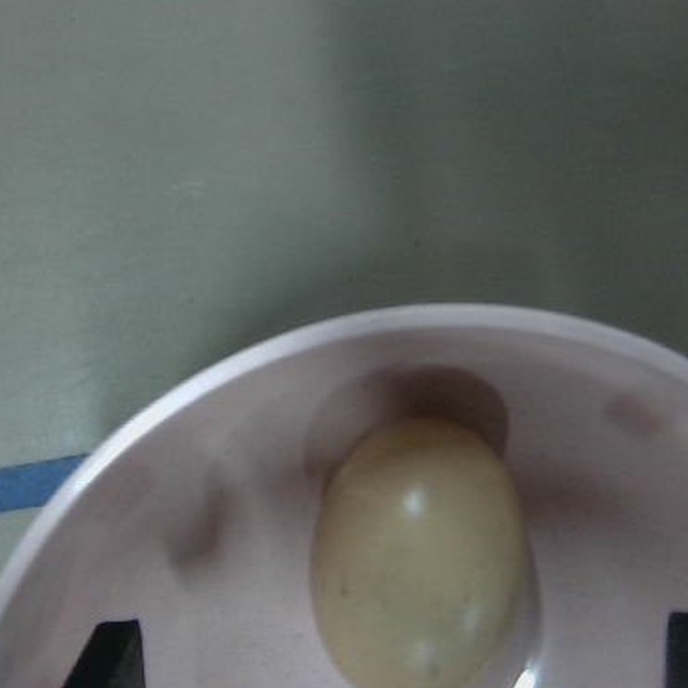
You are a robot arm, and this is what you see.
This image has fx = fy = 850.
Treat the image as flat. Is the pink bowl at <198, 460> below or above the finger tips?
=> Above
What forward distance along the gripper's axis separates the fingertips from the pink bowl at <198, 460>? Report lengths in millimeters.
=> About 13 mm
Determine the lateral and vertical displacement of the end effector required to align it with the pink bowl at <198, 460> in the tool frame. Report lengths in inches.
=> 1.5 in left / 1.2 in up
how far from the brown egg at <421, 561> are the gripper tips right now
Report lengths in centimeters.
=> About 1.5 cm
